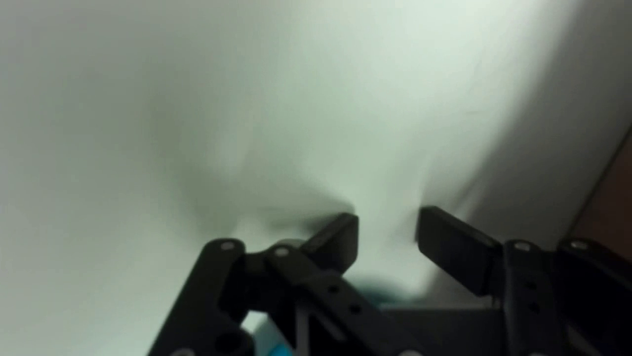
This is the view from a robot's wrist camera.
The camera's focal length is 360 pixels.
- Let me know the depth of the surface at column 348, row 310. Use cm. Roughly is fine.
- about 9 centimetres
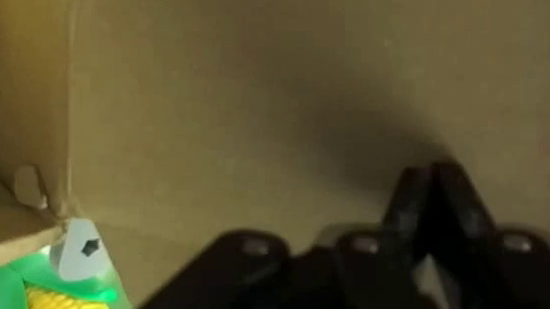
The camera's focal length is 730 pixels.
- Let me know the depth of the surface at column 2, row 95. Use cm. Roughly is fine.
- about 21 centimetres
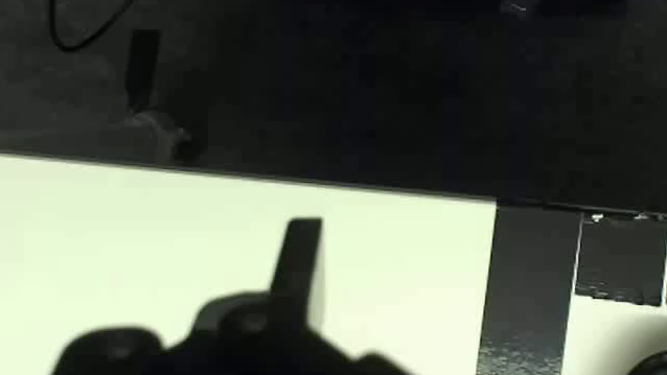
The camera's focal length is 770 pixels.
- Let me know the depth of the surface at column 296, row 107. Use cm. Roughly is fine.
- about 134 centimetres
